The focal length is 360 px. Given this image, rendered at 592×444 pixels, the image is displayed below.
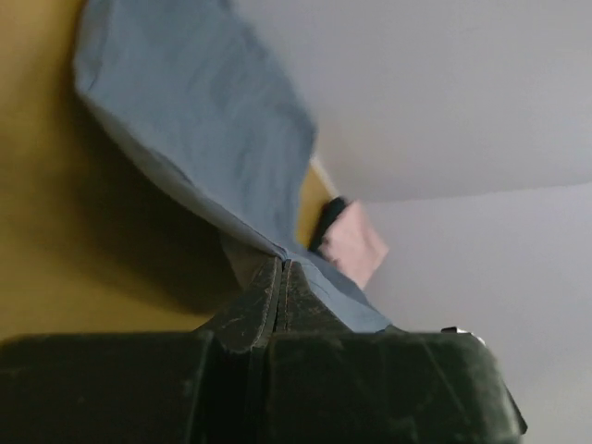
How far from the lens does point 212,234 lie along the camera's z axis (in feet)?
1.427

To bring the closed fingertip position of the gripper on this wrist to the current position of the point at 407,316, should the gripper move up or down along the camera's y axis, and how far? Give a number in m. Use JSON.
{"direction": "down", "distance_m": 0.213}

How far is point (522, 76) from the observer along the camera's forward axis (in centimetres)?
57.3

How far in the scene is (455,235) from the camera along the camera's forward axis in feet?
3.101

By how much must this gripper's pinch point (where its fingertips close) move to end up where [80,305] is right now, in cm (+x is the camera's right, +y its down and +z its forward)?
(-15.9, 4.3, 12.2)

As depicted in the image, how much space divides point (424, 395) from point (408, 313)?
3.139ft

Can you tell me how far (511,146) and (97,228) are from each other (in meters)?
0.783

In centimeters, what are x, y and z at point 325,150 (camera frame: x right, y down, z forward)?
(5.9, -17.3, 81.4)

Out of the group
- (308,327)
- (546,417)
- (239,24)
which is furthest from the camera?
(546,417)

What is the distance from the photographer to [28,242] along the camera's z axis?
9.46 inches

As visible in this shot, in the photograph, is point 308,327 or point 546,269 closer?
point 308,327

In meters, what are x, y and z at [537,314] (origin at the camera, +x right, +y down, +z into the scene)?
(0.546, 0.200, 0.817)

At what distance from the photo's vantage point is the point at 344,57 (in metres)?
0.562

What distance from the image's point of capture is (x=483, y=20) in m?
0.487

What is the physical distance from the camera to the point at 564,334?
786 mm

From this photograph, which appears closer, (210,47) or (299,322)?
(299,322)

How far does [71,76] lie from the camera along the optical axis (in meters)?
0.277

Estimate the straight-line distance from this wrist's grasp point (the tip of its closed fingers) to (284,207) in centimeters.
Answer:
44.5

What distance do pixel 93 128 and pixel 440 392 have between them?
33.3 centimetres

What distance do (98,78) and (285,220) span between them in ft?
1.169

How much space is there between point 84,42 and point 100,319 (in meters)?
0.220

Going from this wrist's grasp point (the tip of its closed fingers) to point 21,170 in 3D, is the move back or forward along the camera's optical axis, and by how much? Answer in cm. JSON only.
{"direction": "forward", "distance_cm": 9.0}

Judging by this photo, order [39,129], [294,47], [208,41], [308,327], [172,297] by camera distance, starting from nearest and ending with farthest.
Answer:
[308,327] < [39,129] < [172,297] < [208,41] < [294,47]

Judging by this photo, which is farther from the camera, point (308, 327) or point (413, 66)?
point (413, 66)

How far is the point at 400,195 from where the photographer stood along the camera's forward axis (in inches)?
39.29

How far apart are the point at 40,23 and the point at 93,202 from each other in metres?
0.132

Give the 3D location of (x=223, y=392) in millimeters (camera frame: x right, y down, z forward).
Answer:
(-10, 22, 47)
